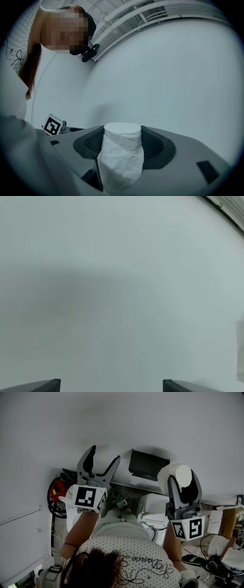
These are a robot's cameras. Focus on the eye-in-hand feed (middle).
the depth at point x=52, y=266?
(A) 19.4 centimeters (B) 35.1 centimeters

A

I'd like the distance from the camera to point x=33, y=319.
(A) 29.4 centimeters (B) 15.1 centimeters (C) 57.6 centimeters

B

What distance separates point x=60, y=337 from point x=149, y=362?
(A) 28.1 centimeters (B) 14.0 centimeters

B

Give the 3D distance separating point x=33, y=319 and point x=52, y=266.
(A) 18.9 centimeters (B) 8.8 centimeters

B

